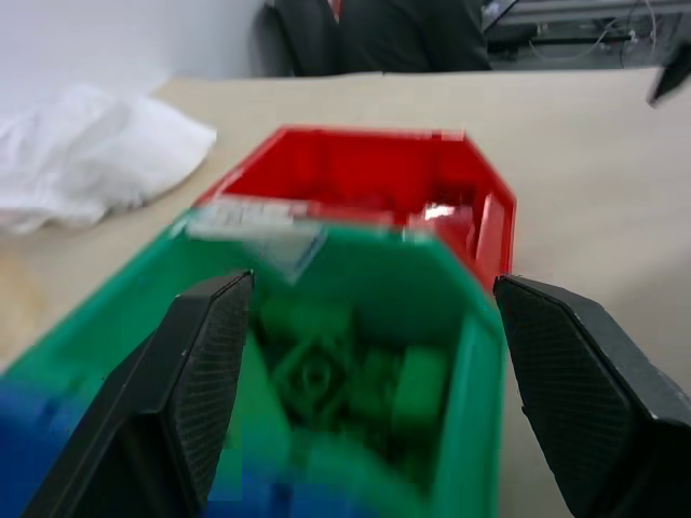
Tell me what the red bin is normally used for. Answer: Storing and sorting small items
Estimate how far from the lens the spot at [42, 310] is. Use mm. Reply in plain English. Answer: Looks like 298 mm.
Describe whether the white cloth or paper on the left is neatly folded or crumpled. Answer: It is crumpled.
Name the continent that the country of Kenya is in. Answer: Kenya is in Africa.
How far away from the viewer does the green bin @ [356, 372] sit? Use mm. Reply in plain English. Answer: About 213 mm.
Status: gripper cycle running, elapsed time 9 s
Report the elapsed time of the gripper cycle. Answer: 9 seconds
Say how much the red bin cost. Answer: I can't tell what the red bin cost from a photo.
